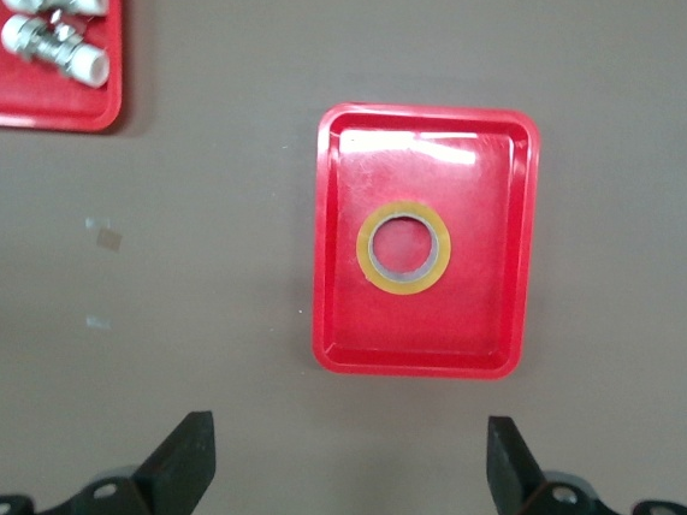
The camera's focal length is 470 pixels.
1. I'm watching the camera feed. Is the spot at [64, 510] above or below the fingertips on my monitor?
Below
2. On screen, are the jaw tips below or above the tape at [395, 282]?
Below
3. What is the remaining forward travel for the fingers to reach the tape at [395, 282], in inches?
16.2 in
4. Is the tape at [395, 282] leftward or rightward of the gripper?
Right
